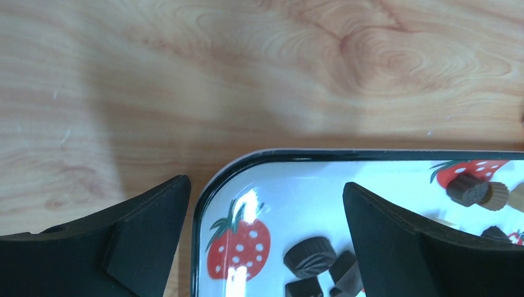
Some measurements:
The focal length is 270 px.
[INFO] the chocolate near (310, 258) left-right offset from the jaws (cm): right by 3
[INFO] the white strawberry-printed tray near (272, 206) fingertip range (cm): 3
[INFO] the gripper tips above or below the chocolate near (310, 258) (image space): above
